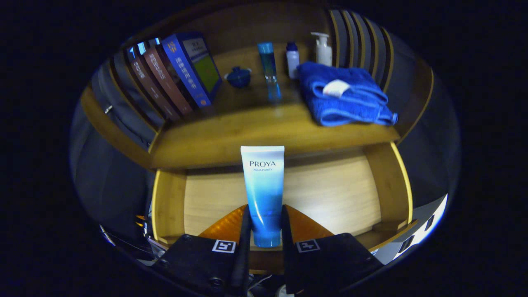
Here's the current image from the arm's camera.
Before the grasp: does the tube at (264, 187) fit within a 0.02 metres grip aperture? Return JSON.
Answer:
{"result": false}
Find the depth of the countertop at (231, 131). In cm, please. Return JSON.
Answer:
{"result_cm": 23.9}
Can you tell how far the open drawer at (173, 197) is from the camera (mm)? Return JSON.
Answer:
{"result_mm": 250}
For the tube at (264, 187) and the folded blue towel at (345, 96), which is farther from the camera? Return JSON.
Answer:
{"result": "folded blue towel"}
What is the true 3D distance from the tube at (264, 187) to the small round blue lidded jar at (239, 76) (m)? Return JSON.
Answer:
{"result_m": 0.304}
